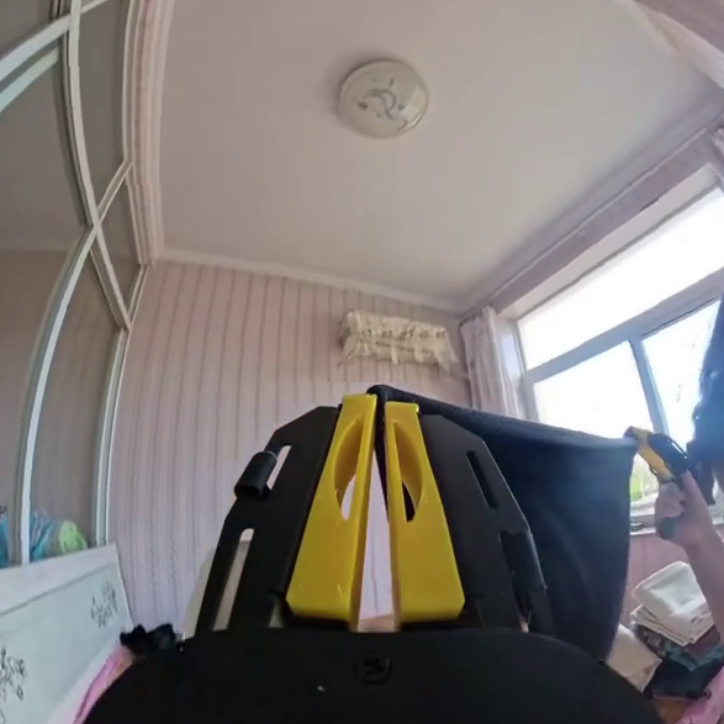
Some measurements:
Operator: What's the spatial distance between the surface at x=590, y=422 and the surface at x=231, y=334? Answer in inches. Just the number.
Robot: 107.6
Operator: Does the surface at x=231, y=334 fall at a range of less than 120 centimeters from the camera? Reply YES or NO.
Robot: NO.
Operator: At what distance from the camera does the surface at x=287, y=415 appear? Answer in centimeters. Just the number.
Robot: 230.2
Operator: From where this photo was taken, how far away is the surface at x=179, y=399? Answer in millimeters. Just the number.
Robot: 2065
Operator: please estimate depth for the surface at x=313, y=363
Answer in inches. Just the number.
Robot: 98.7
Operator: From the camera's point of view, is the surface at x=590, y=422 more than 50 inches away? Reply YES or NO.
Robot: YES.
